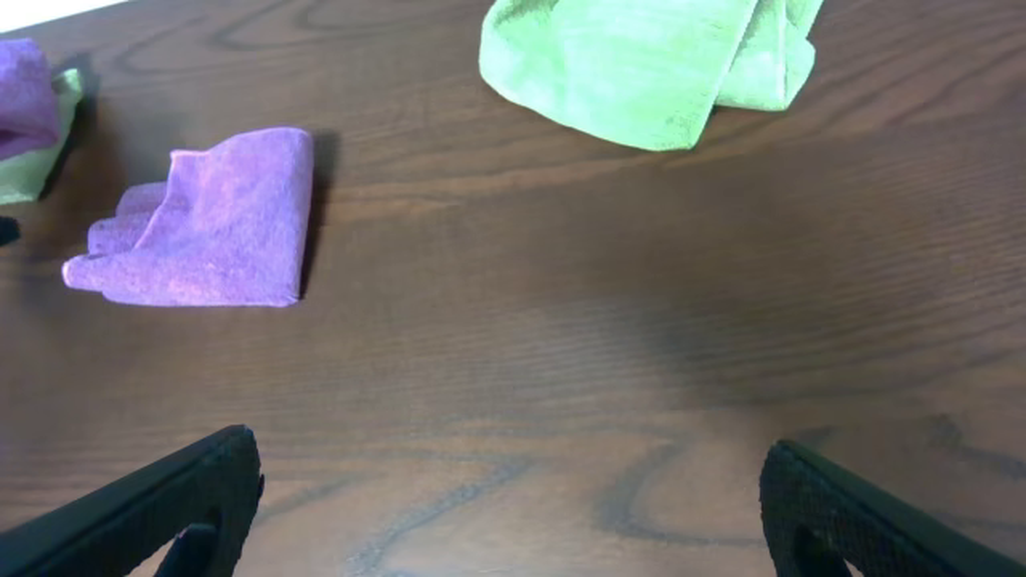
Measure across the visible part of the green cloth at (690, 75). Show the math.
True span ≈ 22.7 cm
Endpoints: (481, 75), (808, 75)
Span in the image = 808 − 481 = 327 px
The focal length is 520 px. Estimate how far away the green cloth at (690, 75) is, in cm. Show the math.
Depth = focal length × true span ÷ span in the image = 520 × 22.7 ÷ 327 = 36.1 cm
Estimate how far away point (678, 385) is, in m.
0.29
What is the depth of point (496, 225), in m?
0.36
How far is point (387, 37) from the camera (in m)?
0.46
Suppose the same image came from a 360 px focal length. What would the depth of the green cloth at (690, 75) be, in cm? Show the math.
Depth = focal length × true span ÷ span in the image = 360 × 22.7 ÷ 327 = 25.0 cm
